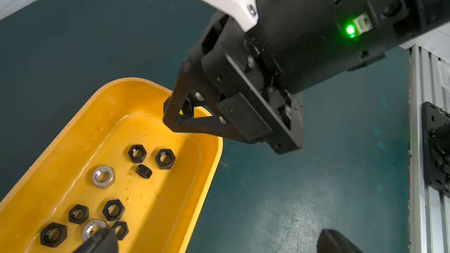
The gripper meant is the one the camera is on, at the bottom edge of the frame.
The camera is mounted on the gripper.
Q: In the left-right direction, how far is the black nut near [54, 234] from the fingers?
A: Left: 17.7 cm
Q: For the next grasp on the shiny silver nut near [103, 177], shift left or shift right?
A: Left
Q: Along the gripper's pointing direction, how far is the fingertip plane from the shiny silver nut near [103, 177]?
A: Approx. 14.7 cm
Q: Camera distance of the black nut near [54, 234]?
A: Approx. 23.2 cm
